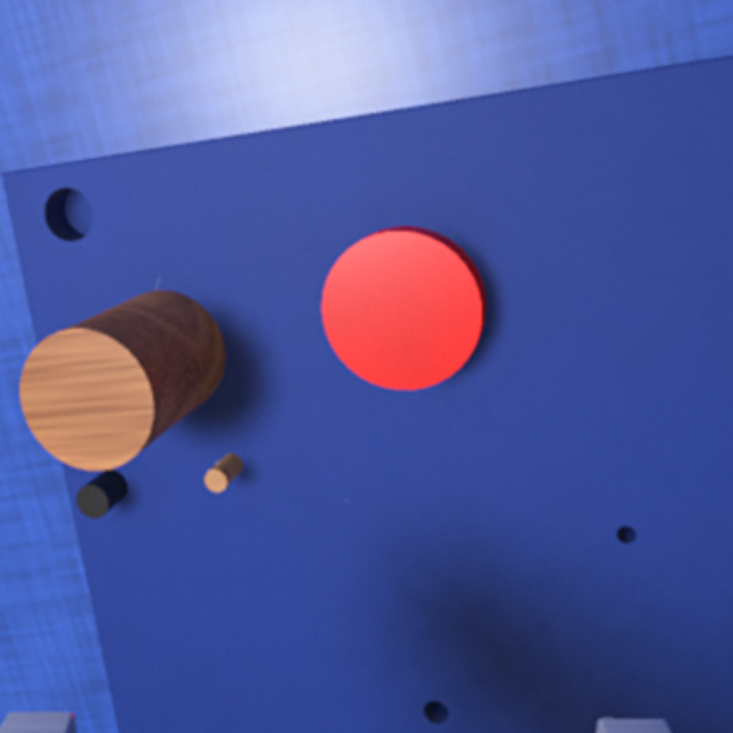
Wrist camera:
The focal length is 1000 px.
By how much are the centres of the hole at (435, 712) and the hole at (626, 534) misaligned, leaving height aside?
7 centimeters
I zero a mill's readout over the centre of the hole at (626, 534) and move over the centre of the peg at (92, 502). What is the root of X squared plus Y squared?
12 centimeters
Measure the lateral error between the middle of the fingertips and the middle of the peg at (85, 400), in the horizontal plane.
7 centimeters
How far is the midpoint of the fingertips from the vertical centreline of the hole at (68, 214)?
11 centimeters
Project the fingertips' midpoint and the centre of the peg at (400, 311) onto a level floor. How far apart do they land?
4 centimeters
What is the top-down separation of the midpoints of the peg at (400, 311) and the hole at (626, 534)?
7 centimeters
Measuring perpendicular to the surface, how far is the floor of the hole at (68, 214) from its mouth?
1 centimeter
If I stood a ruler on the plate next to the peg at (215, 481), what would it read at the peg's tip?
1 centimeter
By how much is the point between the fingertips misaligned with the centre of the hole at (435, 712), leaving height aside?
6 centimeters
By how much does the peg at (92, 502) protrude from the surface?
1 centimeter
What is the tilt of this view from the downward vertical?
20°
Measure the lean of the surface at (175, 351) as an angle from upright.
0°
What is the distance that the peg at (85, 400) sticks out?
4 centimeters
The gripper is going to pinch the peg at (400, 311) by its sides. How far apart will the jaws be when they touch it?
3 centimeters
